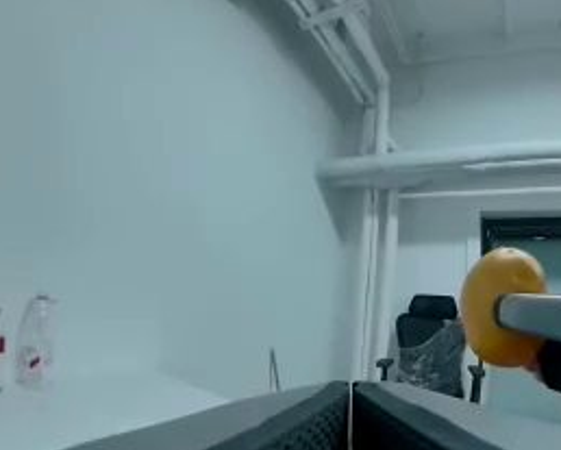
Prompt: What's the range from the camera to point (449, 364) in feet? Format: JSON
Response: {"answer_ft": 6.2}

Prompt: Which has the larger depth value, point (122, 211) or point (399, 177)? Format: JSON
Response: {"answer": "point (399, 177)"}

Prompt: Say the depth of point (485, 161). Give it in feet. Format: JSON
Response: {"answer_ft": 5.7}

